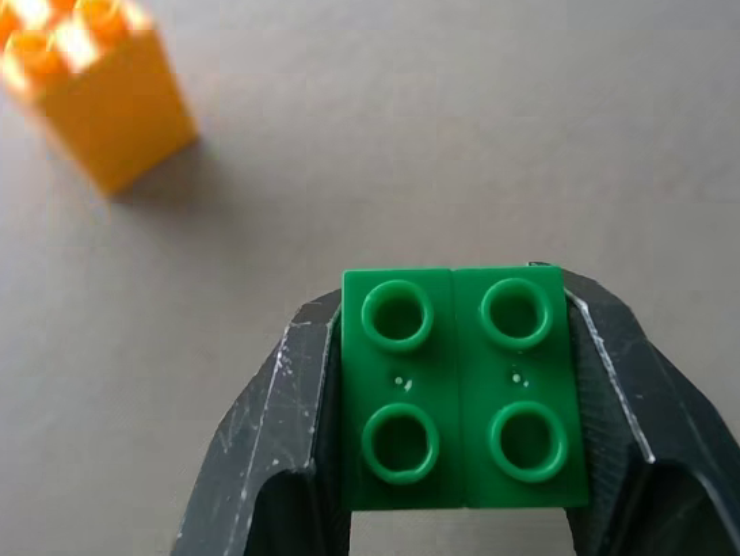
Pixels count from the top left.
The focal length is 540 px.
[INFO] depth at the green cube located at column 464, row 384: 8 centimetres
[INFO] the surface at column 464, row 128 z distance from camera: 16 centimetres
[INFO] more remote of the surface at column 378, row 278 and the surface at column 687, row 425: the surface at column 378, row 278
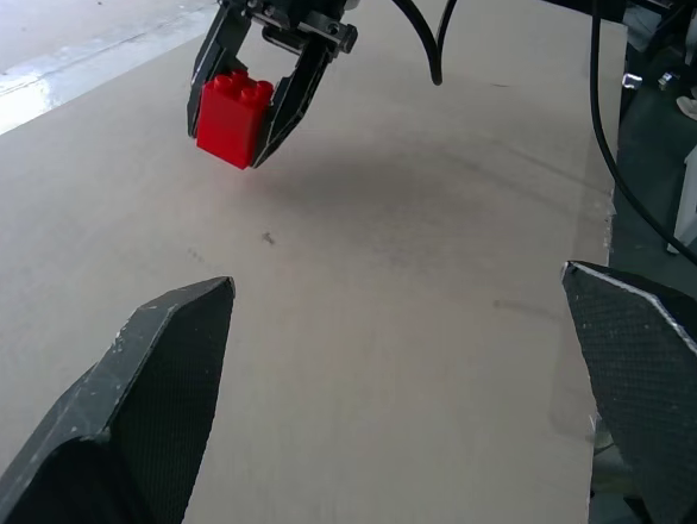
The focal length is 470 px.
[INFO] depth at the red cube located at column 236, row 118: 26 centimetres
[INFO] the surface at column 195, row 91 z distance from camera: 27 centimetres
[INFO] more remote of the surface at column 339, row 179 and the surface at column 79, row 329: the surface at column 339, row 179
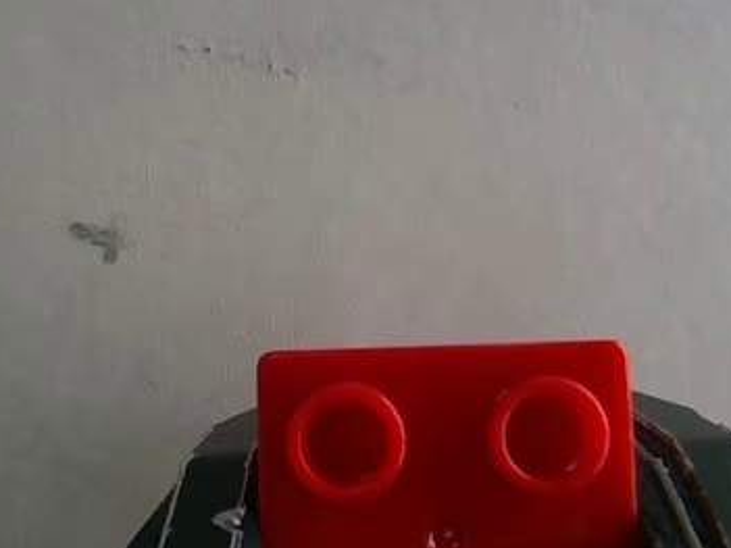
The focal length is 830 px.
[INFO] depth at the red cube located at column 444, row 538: 7 centimetres
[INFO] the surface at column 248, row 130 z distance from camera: 13 centimetres
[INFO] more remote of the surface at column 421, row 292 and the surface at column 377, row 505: the surface at column 421, row 292
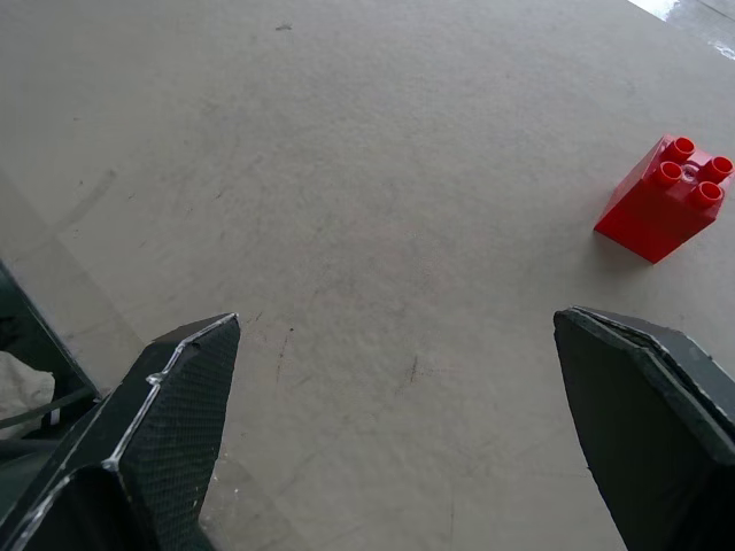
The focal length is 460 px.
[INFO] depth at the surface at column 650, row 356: 7 centimetres
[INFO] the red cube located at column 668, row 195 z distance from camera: 17 centimetres
